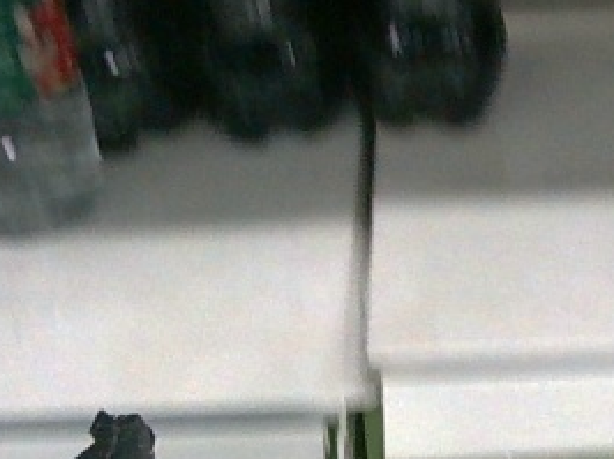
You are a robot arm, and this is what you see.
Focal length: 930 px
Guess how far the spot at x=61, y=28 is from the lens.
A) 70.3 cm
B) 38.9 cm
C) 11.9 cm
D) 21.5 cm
B
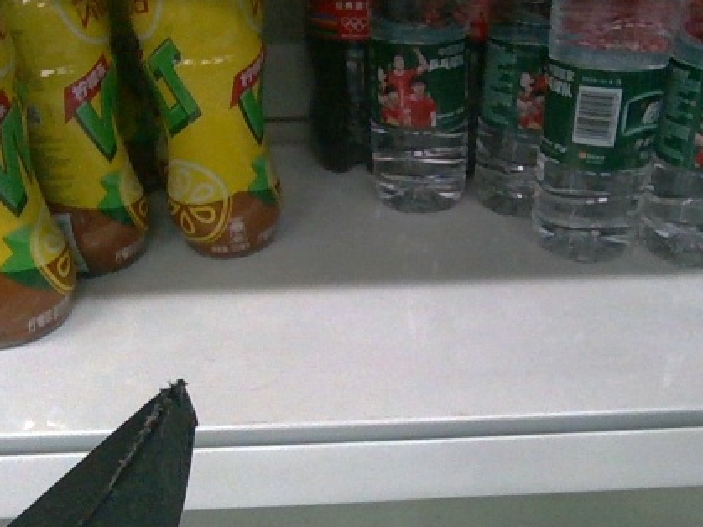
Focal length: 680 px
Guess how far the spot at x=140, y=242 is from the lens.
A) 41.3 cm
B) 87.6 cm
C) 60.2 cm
A
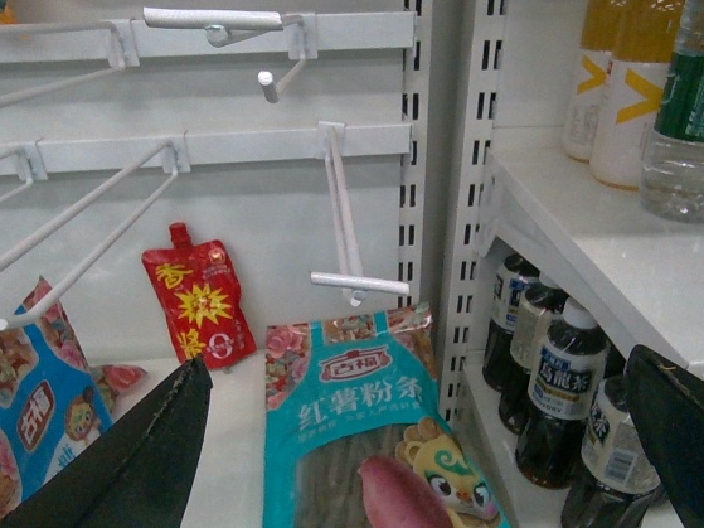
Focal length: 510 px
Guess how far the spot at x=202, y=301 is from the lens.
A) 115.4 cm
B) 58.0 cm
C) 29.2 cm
B
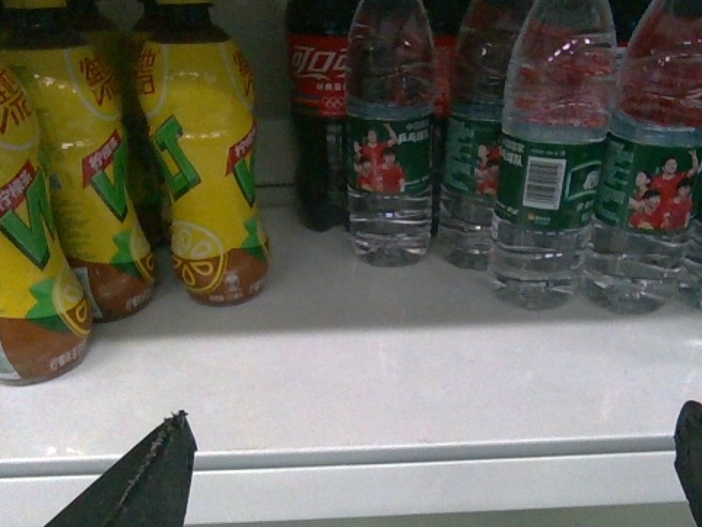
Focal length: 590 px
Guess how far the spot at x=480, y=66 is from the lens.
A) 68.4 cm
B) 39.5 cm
B
